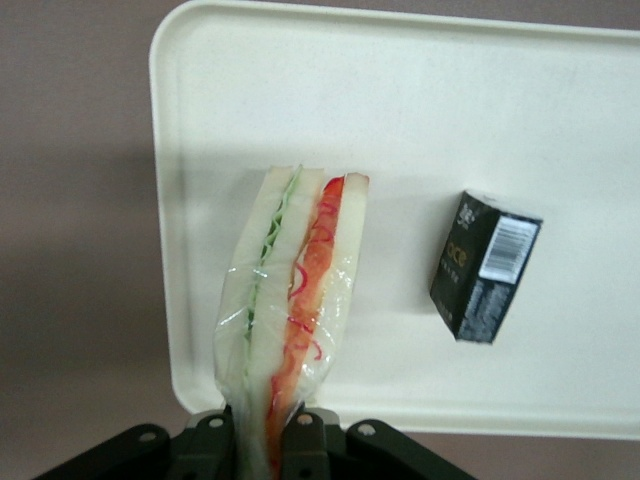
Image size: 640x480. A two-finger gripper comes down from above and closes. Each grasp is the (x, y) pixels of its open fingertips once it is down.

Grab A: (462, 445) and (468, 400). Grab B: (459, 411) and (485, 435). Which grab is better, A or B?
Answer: A

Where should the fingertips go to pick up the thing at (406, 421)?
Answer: [[468, 440], [477, 406]]

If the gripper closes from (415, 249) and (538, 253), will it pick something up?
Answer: Yes

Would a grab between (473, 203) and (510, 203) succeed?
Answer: No

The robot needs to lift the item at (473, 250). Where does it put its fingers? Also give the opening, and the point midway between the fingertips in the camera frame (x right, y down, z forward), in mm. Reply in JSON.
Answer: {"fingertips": [[430, 319], [531, 203]], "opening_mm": 89, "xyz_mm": [92, 12, 230]}

